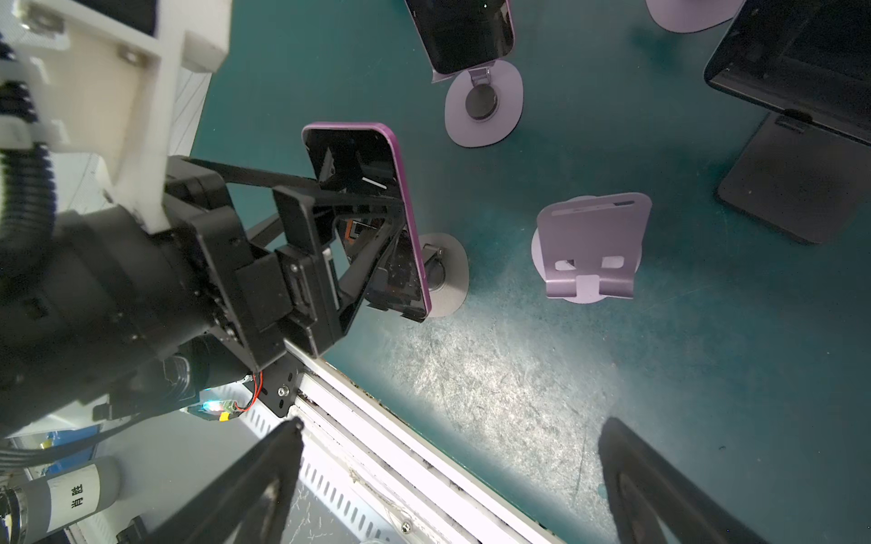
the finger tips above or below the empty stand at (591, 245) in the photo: Below.
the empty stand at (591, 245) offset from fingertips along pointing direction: 113 mm.
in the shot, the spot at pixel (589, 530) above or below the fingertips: Below.
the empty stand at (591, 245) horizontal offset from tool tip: 90 mm right.
